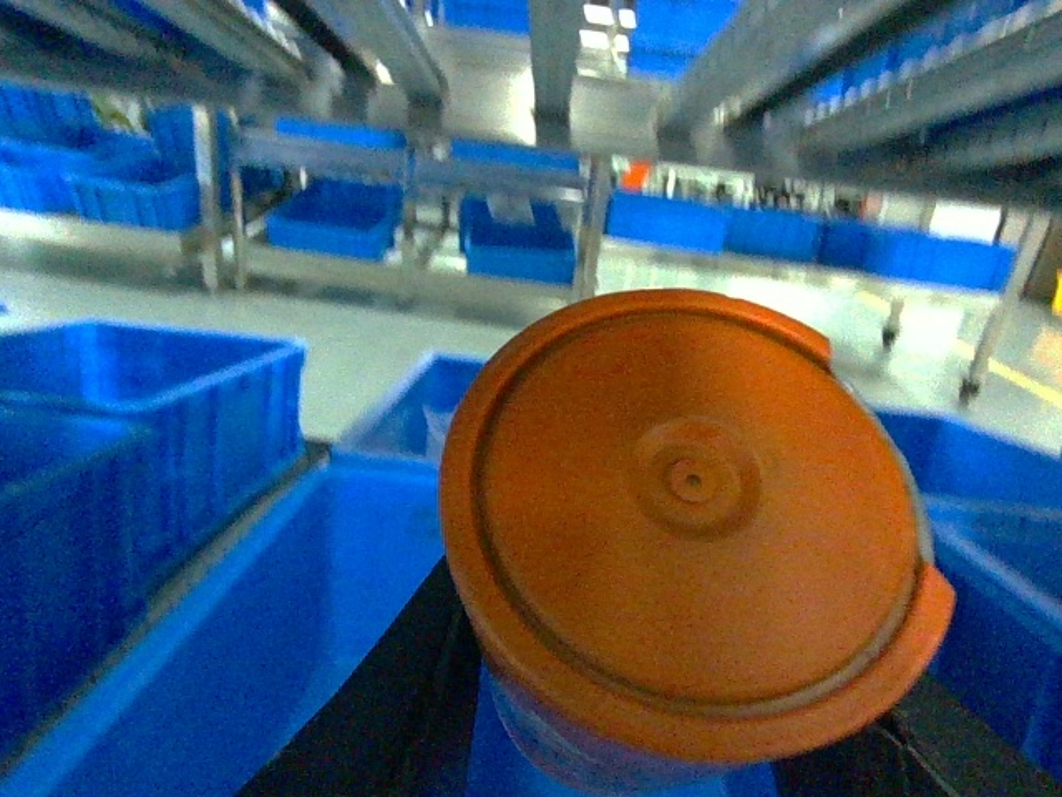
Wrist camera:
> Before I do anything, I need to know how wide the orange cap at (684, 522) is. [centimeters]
About 4.4cm
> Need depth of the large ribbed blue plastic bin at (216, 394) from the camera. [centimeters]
About 68.7cm
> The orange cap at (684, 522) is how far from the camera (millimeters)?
About 63mm
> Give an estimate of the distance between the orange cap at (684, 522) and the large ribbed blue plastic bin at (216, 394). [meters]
About 0.717m
